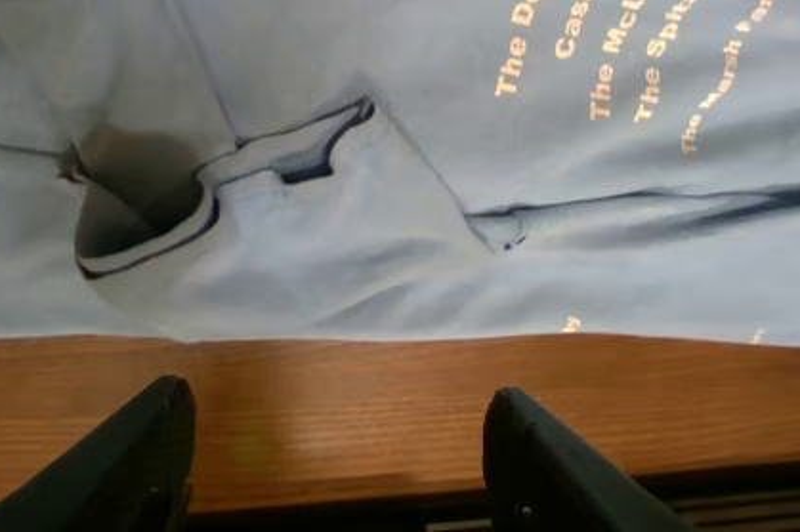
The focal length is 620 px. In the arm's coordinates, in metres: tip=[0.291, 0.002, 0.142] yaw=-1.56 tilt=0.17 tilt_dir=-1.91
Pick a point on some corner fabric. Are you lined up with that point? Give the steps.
Corner fabric: at (289, 92)
Going straight down, the gripper lands at: (277, 81)
Offset right in the image ≈ 0.004 m
Offset up in the image ≈ -0.005 m
Image right, in the arm's axes = (cos(yaw), sin(yaw)) = (cos(-1.56), sin(-1.56)) = (0.011, -1.000)
Image up, in the arm's axes = (-sin(yaw), cos(yaw)) = (1.000, 0.011)
Move = offset right × image right + offset up × image up = 0.004 × (0.011, -1.000) + (-0.005) × (1.000, 0.011) = (-0.005, -0.004) m
Goal = tip + move = (0.291, 0.002) + (-0.005, -0.004) = (0.286, -0.002) m
Length of the move = √((-0.005)² + (-0.004)²) = 0.006 m
Lined up (within 0.02 m)? 0.006 < 0.02, so yes
